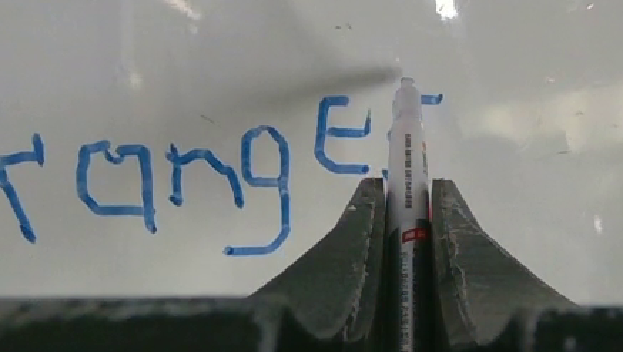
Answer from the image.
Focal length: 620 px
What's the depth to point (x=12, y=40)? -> About 0.196m.
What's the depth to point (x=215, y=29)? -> About 0.197m.
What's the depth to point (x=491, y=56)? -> About 0.204m.
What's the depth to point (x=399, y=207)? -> About 0.122m.
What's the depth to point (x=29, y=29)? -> About 0.195m.
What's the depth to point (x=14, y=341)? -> About 0.038m.
